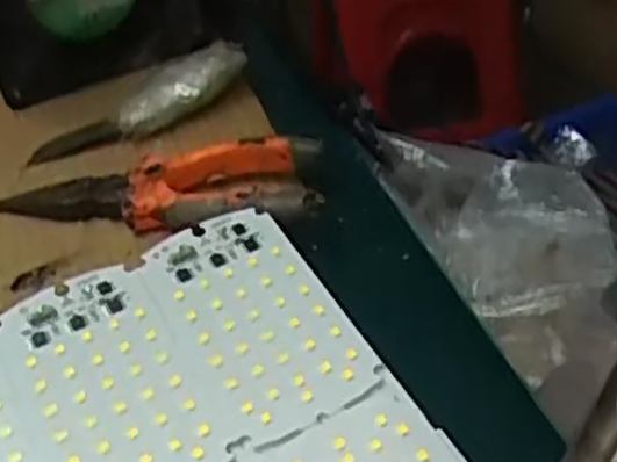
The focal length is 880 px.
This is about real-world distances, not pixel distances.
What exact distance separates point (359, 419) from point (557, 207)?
1.339 feet

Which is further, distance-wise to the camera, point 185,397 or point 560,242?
point 560,242

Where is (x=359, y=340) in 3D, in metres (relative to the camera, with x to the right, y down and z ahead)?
(0.016, 0.034, 0.273)

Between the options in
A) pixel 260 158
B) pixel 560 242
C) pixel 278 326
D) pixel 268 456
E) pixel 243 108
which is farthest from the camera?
pixel 560 242

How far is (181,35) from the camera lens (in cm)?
49.0

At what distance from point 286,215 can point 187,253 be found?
2.76 inches

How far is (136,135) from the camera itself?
435 mm

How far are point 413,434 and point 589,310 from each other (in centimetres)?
32.9

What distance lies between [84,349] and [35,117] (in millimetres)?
231

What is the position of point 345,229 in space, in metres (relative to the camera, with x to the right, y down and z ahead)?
(0.016, -0.001, 0.376)

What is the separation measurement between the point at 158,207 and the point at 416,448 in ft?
0.57

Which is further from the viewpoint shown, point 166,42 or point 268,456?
point 166,42

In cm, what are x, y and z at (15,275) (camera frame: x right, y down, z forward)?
(-12.5, 1.9, 37.9)

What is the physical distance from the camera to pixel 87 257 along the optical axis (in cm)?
38.5

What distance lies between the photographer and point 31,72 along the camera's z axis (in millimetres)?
464

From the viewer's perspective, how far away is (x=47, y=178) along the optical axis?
0.42 meters

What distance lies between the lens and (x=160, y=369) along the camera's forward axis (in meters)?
0.27

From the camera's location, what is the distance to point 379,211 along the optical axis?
0.38 meters

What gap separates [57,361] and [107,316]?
21mm

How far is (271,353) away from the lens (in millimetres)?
272

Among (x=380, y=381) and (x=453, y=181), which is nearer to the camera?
(x=380, y=381)

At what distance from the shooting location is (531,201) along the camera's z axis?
63.1 cm

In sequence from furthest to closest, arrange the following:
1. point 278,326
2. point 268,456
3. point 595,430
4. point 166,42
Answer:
point 166,42
point 278,326
point 268,456
point 595,430
